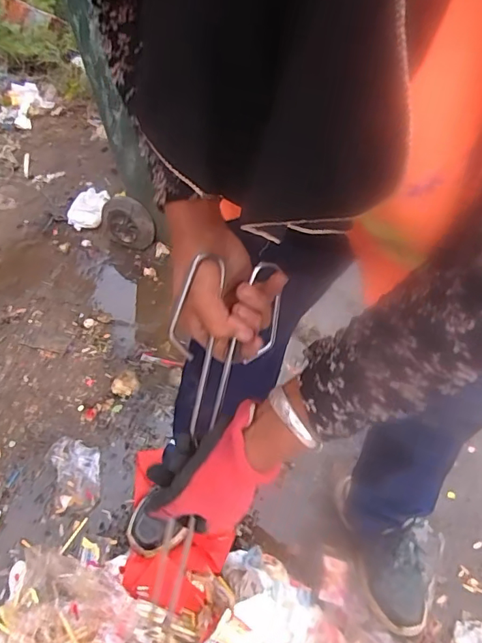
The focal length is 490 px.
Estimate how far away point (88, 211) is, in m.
1.721
